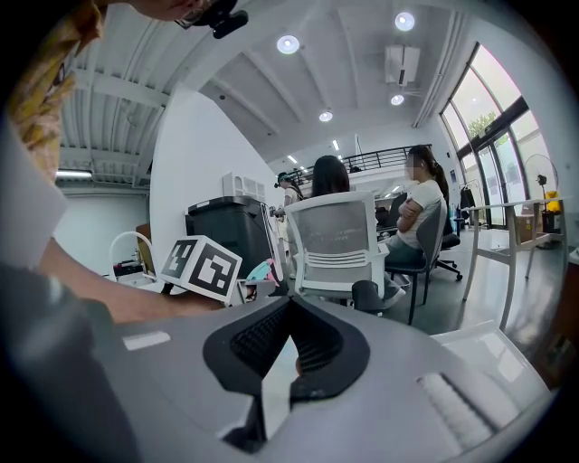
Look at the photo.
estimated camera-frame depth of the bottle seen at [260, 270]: 28.2 cm
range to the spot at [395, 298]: 81.2 cm
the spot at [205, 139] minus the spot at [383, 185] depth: -272.0 cm
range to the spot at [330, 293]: 66.1 cm
